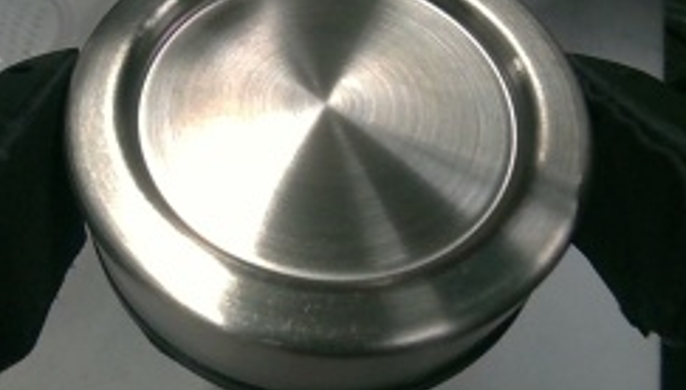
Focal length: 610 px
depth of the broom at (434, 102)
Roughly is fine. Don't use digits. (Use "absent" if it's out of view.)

absent

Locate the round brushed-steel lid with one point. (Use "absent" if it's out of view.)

(323, 154)

